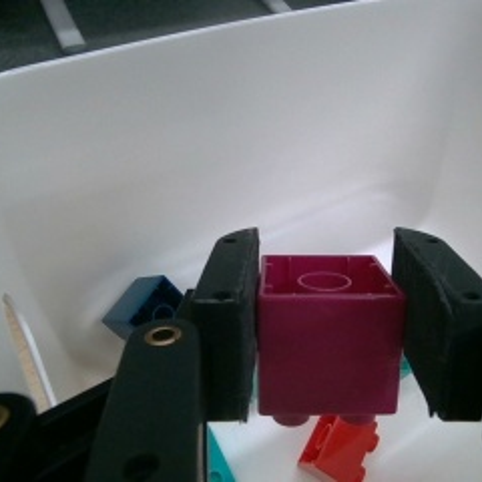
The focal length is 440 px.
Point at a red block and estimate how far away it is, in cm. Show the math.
Location: (340, 442)
Opposite edges: (312, 437), (363, 457)
Span in pixels = sqrt((363 - 312)^2 + (457 - 437)^2) = 55 px
Actual span ≈ 2.7 cm
Distance = focal length * actual span / span in pixels = 440 * 2.7 / 55 = 21.6 cm
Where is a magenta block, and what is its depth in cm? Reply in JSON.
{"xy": [332, 298], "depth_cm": 9.4}
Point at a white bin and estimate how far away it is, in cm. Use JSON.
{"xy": [294, 125], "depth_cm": 23.0}
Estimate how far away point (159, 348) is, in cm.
6.7
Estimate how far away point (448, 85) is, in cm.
25.3
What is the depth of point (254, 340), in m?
0.091
